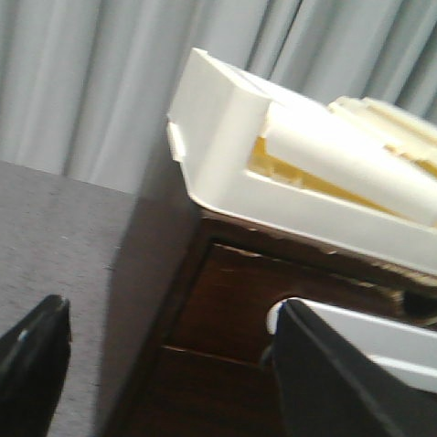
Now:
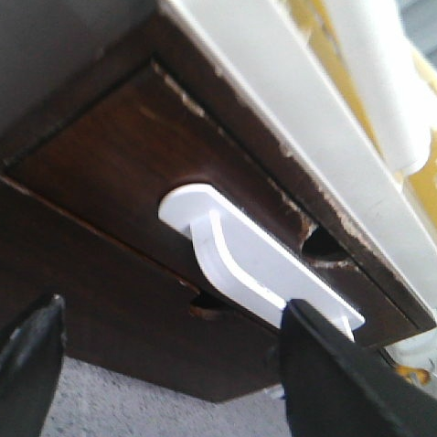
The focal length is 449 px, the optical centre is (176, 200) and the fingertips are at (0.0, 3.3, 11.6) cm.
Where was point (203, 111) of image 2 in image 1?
[258, 253]
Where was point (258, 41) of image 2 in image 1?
[268, 201]
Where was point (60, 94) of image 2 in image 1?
[177, 282]
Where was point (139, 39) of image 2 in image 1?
[200, 236]
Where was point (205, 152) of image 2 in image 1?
[275, 276]
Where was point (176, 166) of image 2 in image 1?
[265, 294]
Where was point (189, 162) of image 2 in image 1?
[271, 288]
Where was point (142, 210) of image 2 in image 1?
[257, 333]
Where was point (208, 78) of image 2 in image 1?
[248, 234]
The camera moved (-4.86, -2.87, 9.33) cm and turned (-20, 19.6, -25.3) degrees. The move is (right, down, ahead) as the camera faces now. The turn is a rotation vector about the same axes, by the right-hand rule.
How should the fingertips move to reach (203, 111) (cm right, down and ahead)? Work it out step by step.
Match in image 1: (258, 253)
Lens distortion: small
With the camera's turn undone = (258, 253) rotated by (20, -19.6, 25.3) degrees = (111, 94)
Parallax in x = 111 - 203 = -92 px
Pixels from centre = 111 - 176 = -65 px
Depth = (focal length * move right - pixels from centre * move ahead) / parallax = (449 * (-4.86) - (-65) * 9.33) / (-92) = (-2182.14 - (-606.45)) / (-92) = -1575.69 / (-92) = 17.1 cm
Right of the camera = (x - centre x) * depth / focal length = (203 - 176) * 17.1 / 449 = 1.0 cm
Down from the camera = (y - centre y) * depth / focal length = (111 - 200) * 17.1 / 449 = -3.4 cm
Offset = (right, down, depth) - fingertips = (1.0, -3.4, 17.1) - (0.0, 3.3, 11.6) = (1.0, -6.7, 5.5) cm
Between the fingers? no
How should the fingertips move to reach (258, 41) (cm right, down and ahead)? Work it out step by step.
Match in image 1: (268, 201)
Lens distortion: small
With the camera's turn undone = (268, 201) rotated by (20, -19.6, 25.3) degrees = (143, 50)
Parallax in x = 143 - 258 = -115 px
Pixels from centre = 143 - 176 = -33 px
Depth = (focal length * move right - pixels from centre * move ahead) / parallax = (449 * (-4.86) - (-33) * 9.33) / (-115) = (-2182.14 - (-307.89)) / (-115) = -1874.25 / (-115) = 16.3 cm
Right of the camera = (x - centre x) * depth / focal length = (258 - 176) * 16.3 / 449 = 3.0 cm
Down from the camera = (y - centre y) * depth / focal length = (41 - 200) * 16.3 / 449 = -5.8 cm
Offset = (right, down, depth) - fingertips = (3.0, -5.8, 16.3) - (0.0, 3.3, 11.6) = (3.0, -9.1, 4.7) cm
Between the fingers? no
